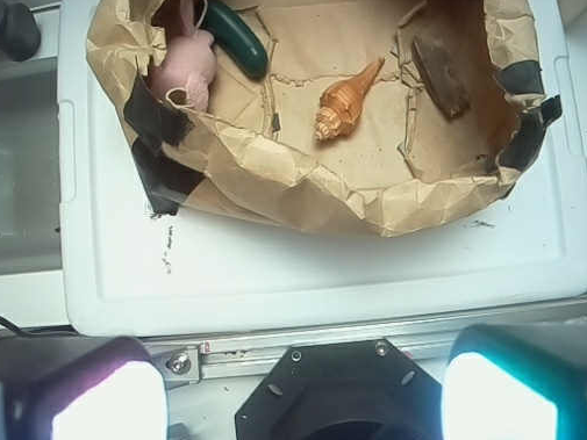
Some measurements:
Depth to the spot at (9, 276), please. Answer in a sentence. The depth is 29.8 cm.
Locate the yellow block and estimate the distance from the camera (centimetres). I don't see a yellow block.
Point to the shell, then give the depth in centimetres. (348, 100), 27.2 cm
